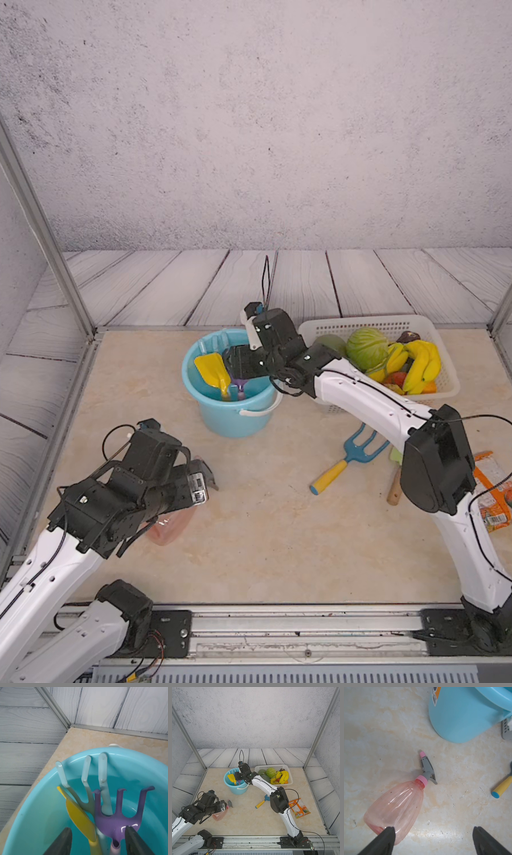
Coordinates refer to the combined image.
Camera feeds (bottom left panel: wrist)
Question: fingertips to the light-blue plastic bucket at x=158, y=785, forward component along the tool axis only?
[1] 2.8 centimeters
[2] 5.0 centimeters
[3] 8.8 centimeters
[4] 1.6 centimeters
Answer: [1]

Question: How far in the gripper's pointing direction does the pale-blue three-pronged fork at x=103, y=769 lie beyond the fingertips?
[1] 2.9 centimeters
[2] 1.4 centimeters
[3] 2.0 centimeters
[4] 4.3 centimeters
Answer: [4]

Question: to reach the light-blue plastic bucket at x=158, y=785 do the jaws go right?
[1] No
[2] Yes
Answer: [2]

